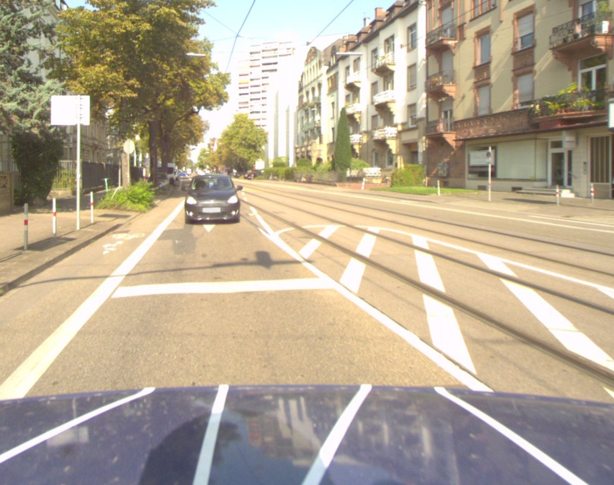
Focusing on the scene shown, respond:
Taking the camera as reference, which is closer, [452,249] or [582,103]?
[452,249]

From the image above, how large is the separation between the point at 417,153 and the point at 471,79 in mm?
10331

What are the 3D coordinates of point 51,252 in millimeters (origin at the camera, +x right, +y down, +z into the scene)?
(-5205, 267, 7825)

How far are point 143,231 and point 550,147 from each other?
24.0 metres

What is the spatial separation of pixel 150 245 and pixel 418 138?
1260 inches

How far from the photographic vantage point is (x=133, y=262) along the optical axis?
25.7ft

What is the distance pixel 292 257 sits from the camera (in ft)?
26.5

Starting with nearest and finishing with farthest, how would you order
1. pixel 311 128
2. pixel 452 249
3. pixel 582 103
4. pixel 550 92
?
pixel 452 249 → pixel 582 103 → pixel 550 92 → pixel 311 128

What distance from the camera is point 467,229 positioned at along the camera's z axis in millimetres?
12613

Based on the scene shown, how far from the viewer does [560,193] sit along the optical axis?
24751 mm

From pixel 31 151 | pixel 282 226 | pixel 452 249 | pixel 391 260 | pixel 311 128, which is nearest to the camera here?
pixel 391 260

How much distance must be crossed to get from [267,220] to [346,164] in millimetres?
28153

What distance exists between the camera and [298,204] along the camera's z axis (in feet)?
64.0

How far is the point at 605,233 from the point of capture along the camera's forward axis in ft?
44.9

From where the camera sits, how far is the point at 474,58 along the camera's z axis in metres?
30.4

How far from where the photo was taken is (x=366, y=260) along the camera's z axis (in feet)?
26.0

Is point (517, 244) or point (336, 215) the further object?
point (336, 215)

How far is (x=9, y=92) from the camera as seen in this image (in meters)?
10.4

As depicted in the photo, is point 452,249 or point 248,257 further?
point 452,249

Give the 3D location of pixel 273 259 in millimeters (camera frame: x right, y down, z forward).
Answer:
(-713, 296, 7995)

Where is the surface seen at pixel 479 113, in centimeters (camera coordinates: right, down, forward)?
(1140, -900, 3079)

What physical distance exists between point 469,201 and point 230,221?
49.8ft

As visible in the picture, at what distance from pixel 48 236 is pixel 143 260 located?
3570mm
